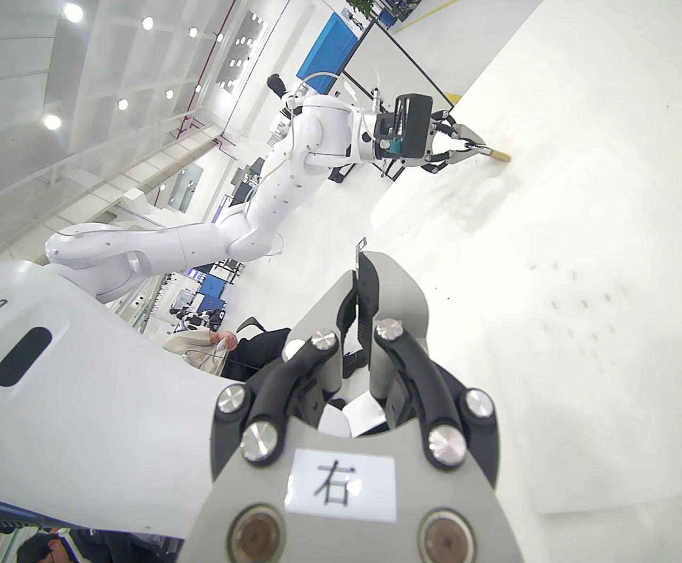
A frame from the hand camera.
- depth of the spot at pixel (623, 123)
Roughly is fine.
- 0.25m
- Is the spot at pixel (207, 251) in excess of 0.63m from the lens? Reply YES or NO.
- NO
- Could you work out the distance between the spot at pixel (207, 93) and the spot at pixel (95, 509)? Roughly is fine.
- 6.90m
- What's the depth to the spot at pixel (245, 102)? Roughly is fine.
- 5.36m
- From where the camera stands, is the spot at pixel (225, 94) or the spot at pixel (95, 509) closer?
- The spot at pixel (95, 509)
- depth of the spot at pixel (326, 334)
Roughly is fine.
- 0.09m
